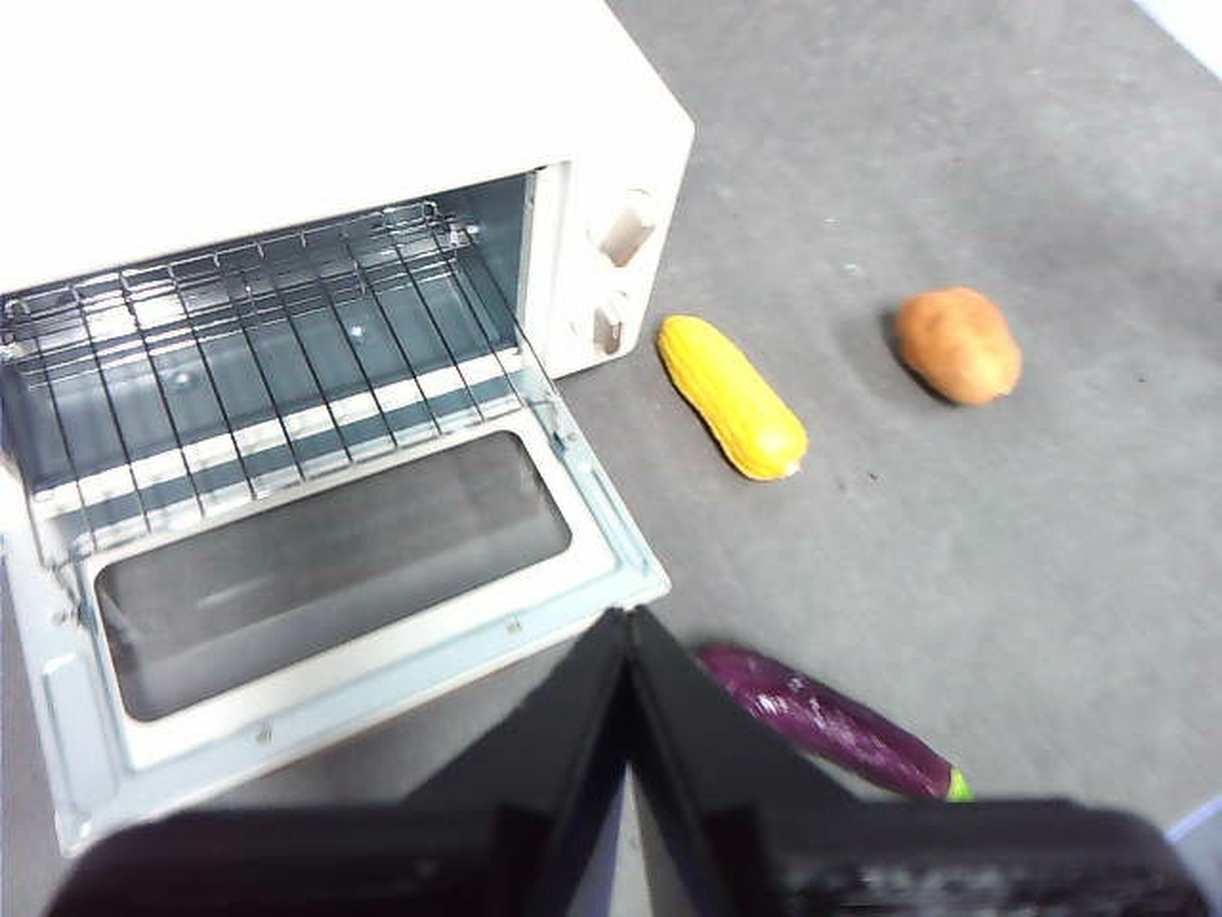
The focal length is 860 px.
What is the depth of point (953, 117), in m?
0.770
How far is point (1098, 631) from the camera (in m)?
0.535
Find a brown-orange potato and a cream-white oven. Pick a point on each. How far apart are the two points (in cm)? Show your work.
Brown-orange potato: at (959, 348), depth ≈ 56.7 cm
Cream-white oven: at (287, 94), depth ≈ 37.1 cm
Offset in the image plane ≈ 37.0 cm
Depth offset = 56.7 - 37.1 = 19.6 cm
Total distance = √(offset in the image plane² + depth offset²) = √(37.0² + 19.6²) = 41.9 cm
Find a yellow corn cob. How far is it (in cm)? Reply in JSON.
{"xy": [734, 396], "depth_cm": 53.5}
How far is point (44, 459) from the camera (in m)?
0.444
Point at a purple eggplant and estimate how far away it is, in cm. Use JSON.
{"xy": [821, 717], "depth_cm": 44.1}
